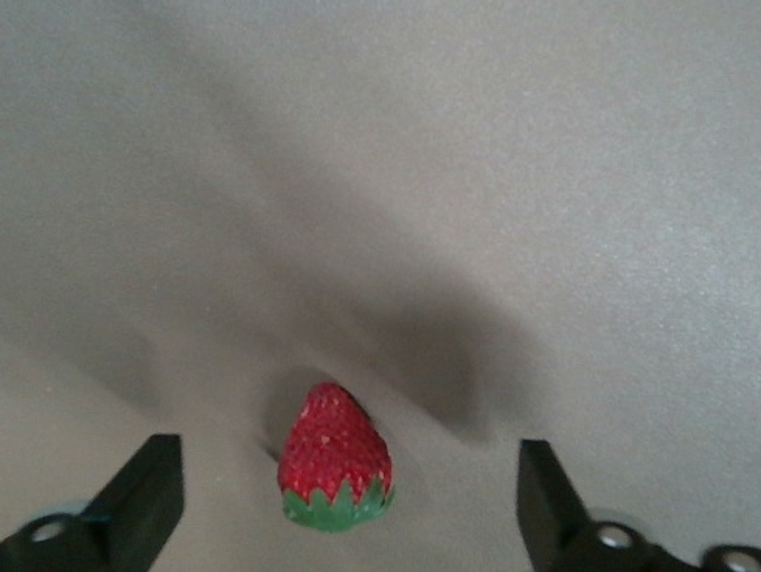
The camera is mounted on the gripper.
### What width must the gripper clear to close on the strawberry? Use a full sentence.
The width of the strawberry is 2.9 cm.

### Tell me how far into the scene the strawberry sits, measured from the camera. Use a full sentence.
The strawberry is at a depth of 14.8 cm.

